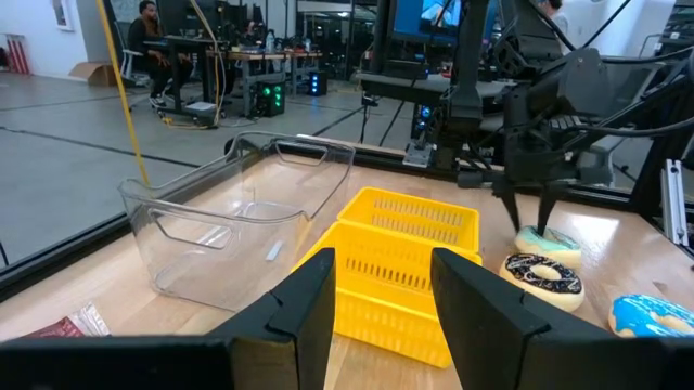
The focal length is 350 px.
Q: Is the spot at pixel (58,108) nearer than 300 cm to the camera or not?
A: no
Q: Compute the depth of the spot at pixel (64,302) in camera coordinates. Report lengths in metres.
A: From the viewpoint of this photo, the spot at pixel (64,302) is 0.316 m away.
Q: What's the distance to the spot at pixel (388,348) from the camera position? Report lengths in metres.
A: The spot at pixel (388,348) has a depth from the camera of 0.287 m.
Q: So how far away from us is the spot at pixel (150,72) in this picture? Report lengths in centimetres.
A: The spot at pixel (150,72) has a depth from the camera of 366.6 cm.
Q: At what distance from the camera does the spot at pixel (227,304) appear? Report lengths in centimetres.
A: In this image, the depth of the spot at pixel (227,304) is roughly 32.6 cm.
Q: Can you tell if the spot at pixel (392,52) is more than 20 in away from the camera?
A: yes
